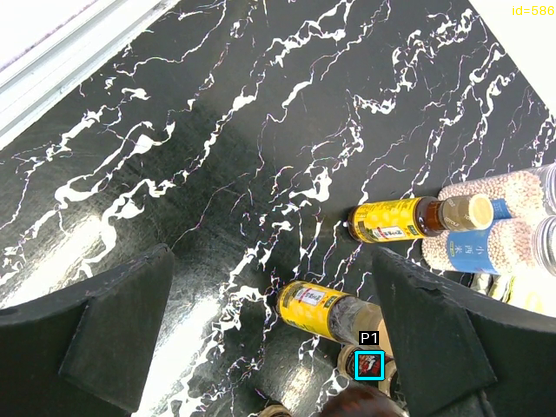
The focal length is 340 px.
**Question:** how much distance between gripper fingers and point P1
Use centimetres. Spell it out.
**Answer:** Twenty-three centimetres.

